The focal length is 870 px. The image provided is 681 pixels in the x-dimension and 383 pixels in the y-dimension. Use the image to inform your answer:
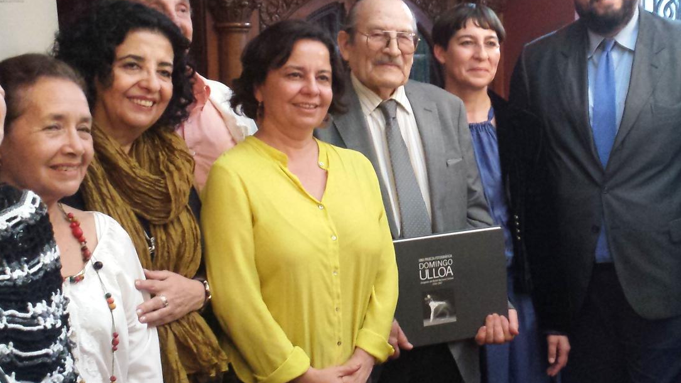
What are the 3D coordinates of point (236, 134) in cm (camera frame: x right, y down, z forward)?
(-26, -15, 224)

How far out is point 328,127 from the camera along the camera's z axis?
211 cm

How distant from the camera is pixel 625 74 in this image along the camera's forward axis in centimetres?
229

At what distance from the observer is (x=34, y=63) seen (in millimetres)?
1412

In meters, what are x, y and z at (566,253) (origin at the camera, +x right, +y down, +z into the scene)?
(0.60, 0.17, 2.29)

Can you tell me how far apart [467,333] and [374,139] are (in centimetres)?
52

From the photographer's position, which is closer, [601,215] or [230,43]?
[601,215]

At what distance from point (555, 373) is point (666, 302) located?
38 centimetres

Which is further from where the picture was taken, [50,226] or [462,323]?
[462,323]

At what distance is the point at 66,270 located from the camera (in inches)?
54.2

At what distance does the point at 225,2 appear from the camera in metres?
4.09

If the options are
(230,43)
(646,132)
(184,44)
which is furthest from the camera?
(230,43)

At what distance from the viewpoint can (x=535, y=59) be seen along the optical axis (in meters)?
2.45

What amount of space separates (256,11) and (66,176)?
9.88ft

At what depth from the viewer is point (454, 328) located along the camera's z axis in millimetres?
2077

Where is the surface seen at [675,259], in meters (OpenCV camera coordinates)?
(0.87, 0.18, 2.21)

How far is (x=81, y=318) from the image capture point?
1.35m

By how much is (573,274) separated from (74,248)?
137 cm

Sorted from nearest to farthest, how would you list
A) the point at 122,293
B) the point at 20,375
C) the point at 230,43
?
the point at 20,375
the point at 122,293
the point at 230,43

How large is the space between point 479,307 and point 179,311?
78 cm

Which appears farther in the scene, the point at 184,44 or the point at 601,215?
the point at 601,215

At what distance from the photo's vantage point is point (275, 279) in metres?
1.77

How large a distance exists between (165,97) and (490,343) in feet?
3.43
